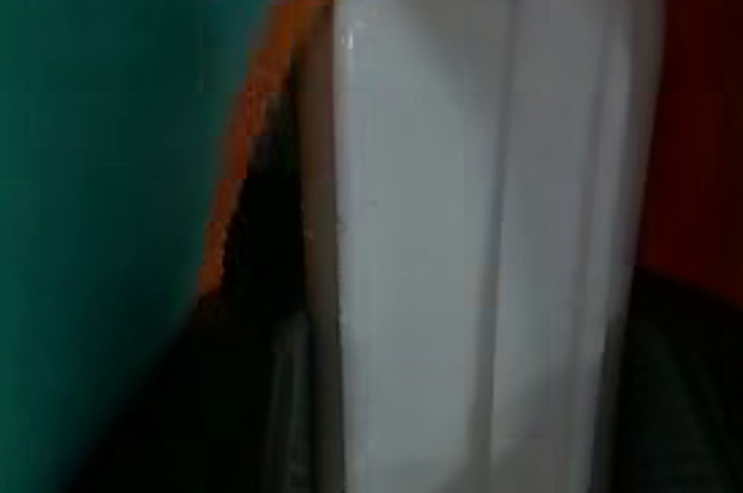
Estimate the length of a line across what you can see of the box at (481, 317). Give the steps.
Physical size ≈ 2.1 cm
Opposite edges: (321, 302), (620, 331)
Apparent size = √((620 − 321)² + (331 − 302)²) = 300 px
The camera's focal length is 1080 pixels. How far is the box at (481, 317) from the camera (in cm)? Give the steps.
Depth = focal length × physical size ÷ apparent size = 1080 × 2.1 ÷ 300 = 7.6 cm
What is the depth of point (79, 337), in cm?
6.7
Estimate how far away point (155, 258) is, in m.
0.069
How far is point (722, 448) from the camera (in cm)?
6.5
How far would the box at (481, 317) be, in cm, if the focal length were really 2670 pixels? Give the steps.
Depth = focal length × physical size ÷ apparent size = 2670 × 2.1 ÷ 300 = 18.7 cm
